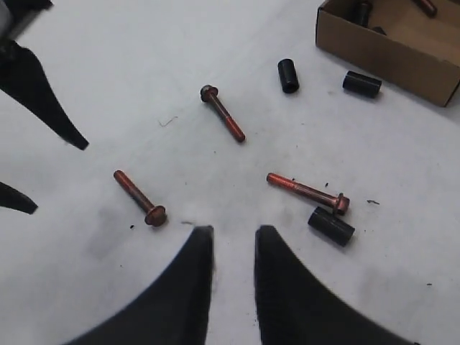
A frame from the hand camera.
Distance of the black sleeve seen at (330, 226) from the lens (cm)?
~28.4 cm.

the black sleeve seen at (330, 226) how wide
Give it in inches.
~0.7 in.

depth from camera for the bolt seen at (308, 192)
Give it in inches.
~12.0 in.

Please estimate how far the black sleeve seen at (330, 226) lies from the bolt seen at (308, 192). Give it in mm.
~35 mm.

